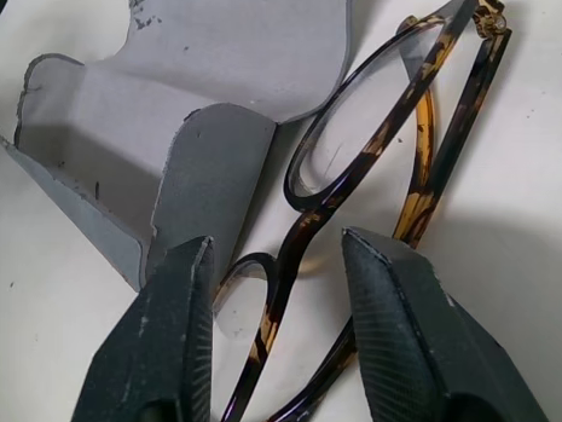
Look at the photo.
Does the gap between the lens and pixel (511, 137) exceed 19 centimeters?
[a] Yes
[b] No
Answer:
b
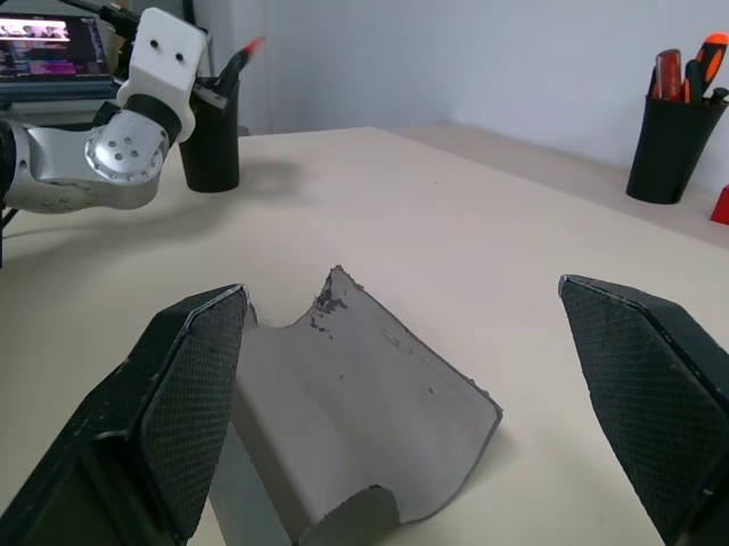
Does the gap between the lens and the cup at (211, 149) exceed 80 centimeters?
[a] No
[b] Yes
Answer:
a
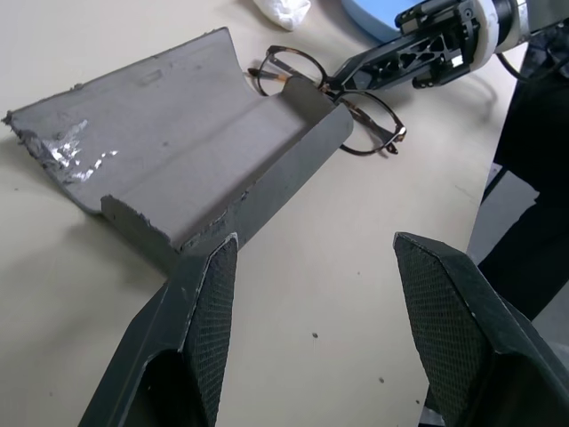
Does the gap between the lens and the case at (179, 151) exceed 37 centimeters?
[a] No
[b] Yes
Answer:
a
